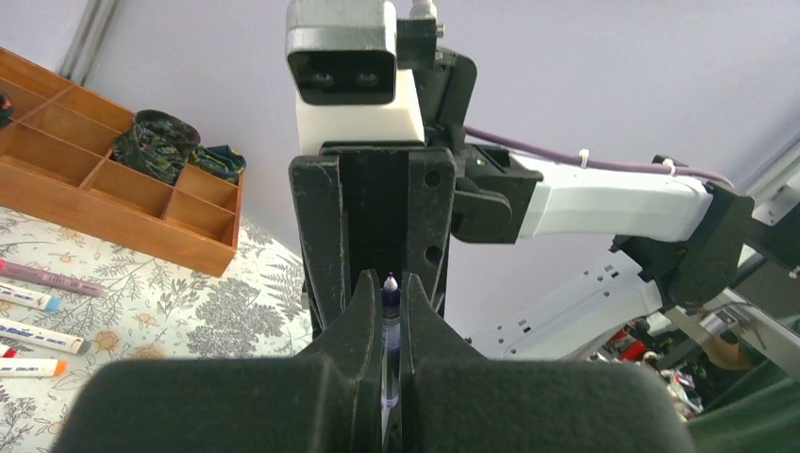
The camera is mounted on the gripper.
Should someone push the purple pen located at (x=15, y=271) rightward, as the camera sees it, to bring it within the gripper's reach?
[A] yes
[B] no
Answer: [A] yes
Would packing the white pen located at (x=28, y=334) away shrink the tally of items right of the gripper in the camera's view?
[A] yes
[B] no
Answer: [B] no
